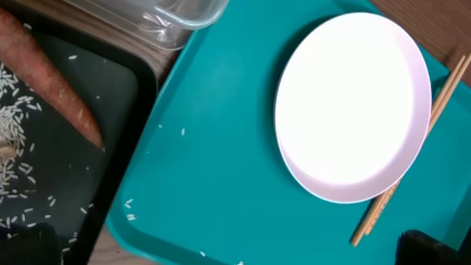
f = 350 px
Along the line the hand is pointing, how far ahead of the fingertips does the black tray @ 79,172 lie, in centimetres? 16.5cm forward.
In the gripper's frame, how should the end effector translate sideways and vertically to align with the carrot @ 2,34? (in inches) It's 5.9in to the left and 0.8in up.
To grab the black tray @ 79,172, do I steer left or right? Going by the photo, left.
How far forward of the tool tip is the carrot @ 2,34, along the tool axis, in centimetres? About 16.2cm along the axis.
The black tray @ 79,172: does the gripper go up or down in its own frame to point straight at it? Go down.
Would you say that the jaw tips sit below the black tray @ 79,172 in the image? Yes.
